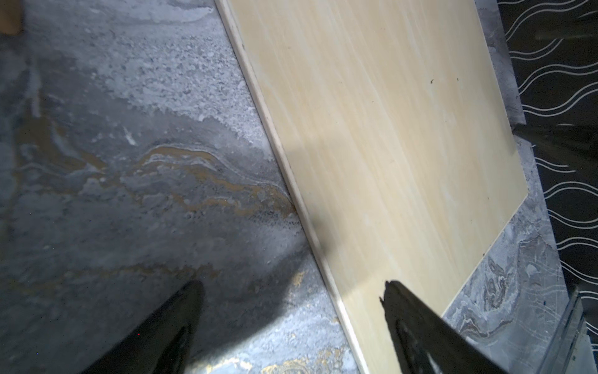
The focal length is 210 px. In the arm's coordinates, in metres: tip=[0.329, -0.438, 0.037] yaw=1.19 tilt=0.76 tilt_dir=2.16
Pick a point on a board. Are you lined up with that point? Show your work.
Board: pixel (372, 83)
Where the gripper would land if lowered vertically: (277, 281)
Gap right in the image ≈ 0.074 m
Gap up in the image ≈ 0.124 m
Image right, in the arm's axes = (cos(yaw), sin(yaw)) = (cos(1.19), sin(1.19)) = (0.372, 0.928)
Image up, in the arm's axes = (-sin(yaw), cos(yaw)) = (-0.928, 0.372)
Move = gap right × image right + gap up × image up = 0.074 × (0.372, 0.928) + 0.124 × (-0.928, 0.372) = (-0.088, 0.115) m
New position = tip + move = (0.329, -0.438) + (-0.088, 0.115) = (0.241, -0.323) m
Length of the move = √((-0.088)² + 0.115²) = 0.145 m
Lined up (within 0.02 m)? 0.145 ≥ 0.02, so no
